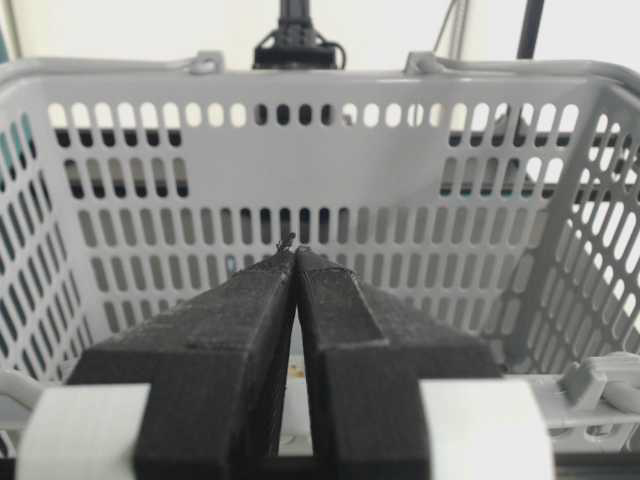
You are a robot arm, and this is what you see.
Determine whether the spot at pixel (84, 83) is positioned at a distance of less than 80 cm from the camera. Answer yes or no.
Yes
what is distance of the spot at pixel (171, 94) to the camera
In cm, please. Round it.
38 cm, roughly.
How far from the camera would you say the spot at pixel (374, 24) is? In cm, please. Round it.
97 cm.
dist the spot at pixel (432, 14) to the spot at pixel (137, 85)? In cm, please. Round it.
Straight line: 70 cm.
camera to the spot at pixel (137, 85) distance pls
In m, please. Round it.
That's 0.38 m.
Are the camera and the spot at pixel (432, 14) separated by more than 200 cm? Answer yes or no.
No
